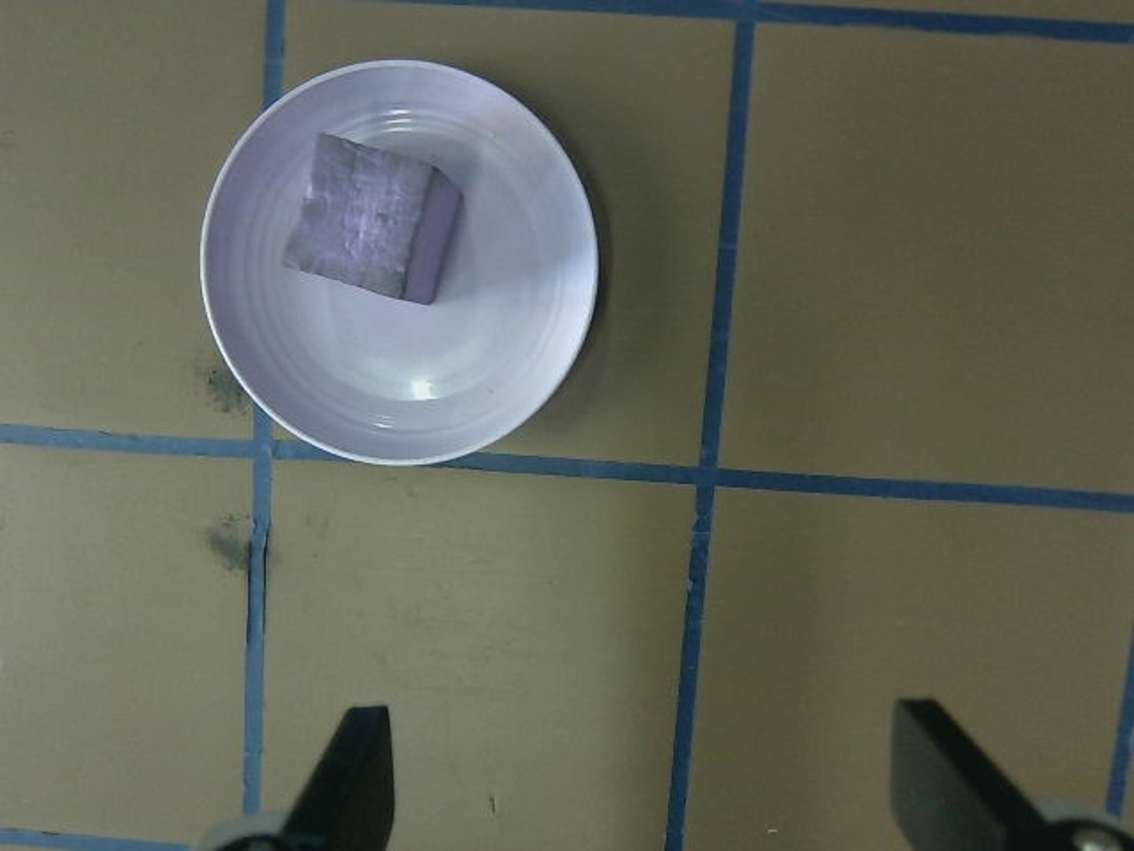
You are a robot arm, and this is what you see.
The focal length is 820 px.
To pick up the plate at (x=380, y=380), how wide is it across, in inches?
Approx. 7.8 in.

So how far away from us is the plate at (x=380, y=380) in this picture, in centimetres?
Approx. 43.5 cm.

